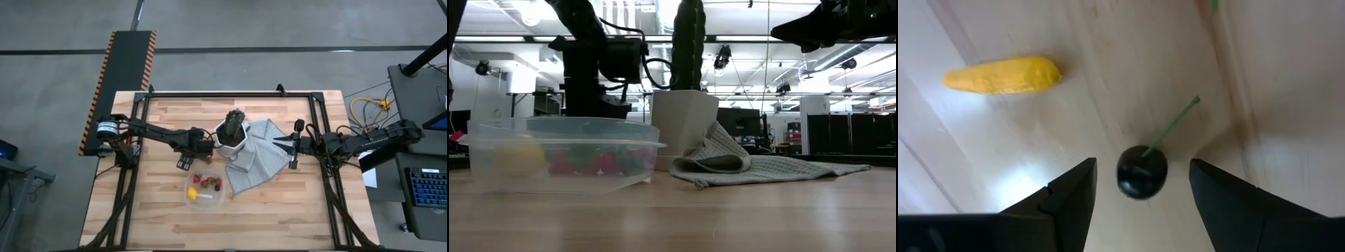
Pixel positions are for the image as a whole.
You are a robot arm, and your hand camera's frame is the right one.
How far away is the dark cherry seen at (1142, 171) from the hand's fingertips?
7 millimeters
